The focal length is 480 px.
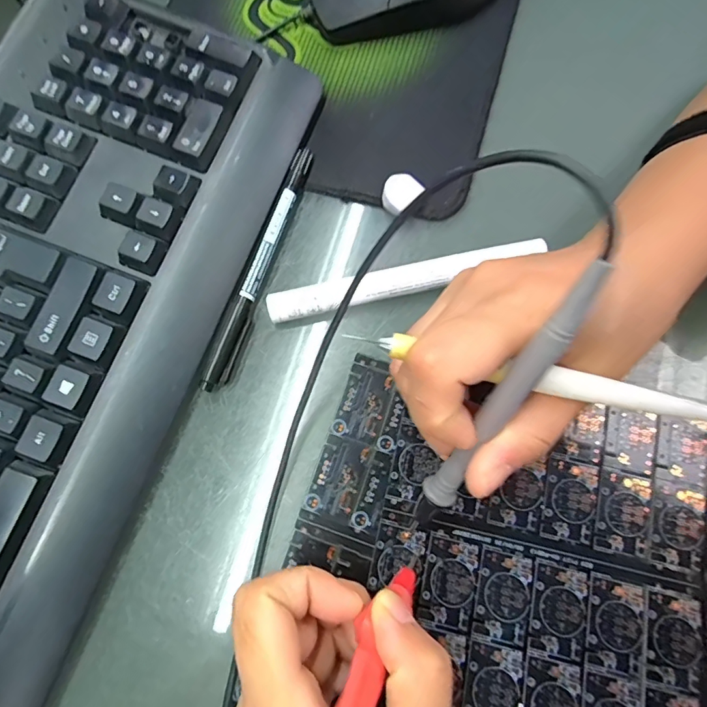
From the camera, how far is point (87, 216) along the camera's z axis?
241mm

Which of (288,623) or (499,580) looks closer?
(288,623)

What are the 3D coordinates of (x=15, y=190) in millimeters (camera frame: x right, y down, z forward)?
(-164, -79, 234)

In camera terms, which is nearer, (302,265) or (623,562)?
(623,562)

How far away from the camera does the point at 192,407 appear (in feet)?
0.809

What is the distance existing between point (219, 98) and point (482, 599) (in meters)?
0.276

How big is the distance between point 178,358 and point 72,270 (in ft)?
0.211

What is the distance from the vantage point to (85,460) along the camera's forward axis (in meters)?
0.219

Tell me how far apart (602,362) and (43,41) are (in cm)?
31.9

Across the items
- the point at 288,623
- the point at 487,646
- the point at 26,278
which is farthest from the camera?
the point at 26,278

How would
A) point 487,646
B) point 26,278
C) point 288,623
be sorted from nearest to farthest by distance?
point 288,623 < point 487,646 < point 26,278

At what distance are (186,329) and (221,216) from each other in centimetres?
6.2

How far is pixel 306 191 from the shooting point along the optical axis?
0.274 m

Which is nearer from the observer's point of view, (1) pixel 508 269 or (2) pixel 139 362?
(1) pixel 508 269

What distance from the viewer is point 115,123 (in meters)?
0.244

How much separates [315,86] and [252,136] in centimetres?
5.1

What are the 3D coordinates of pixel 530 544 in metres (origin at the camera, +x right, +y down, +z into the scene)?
(0.081, 0.087, 0.220)

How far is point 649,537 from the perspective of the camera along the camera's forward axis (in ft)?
0.717

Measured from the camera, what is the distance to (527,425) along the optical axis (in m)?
0.171

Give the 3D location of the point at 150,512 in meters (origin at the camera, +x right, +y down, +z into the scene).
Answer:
(-0.099, 0.078, 0.236)

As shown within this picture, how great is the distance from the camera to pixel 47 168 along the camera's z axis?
0.777 ft

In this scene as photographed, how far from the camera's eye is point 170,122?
0.808 feet

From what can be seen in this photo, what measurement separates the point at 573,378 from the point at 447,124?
183mm
